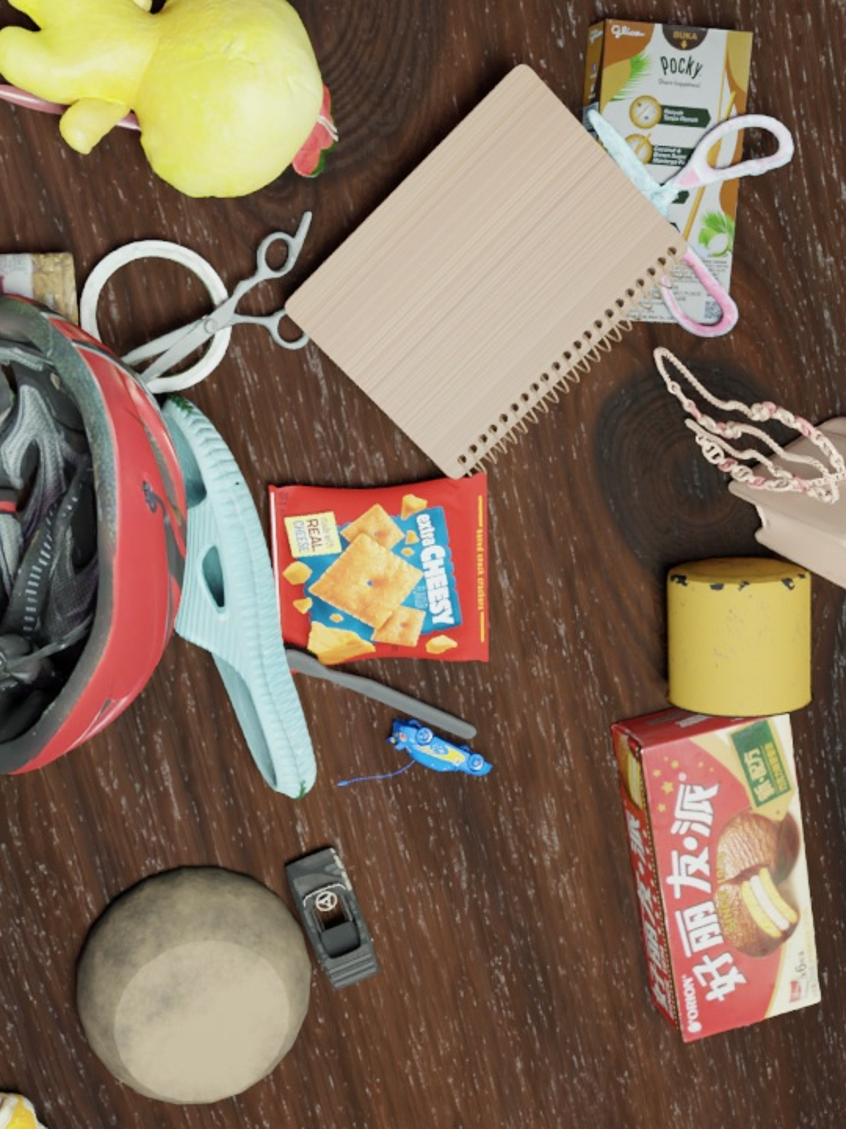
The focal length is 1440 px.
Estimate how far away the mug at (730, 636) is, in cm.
100.1
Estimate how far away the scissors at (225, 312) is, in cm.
89.1
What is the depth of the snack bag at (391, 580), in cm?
95.9
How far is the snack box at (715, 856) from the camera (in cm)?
105.1
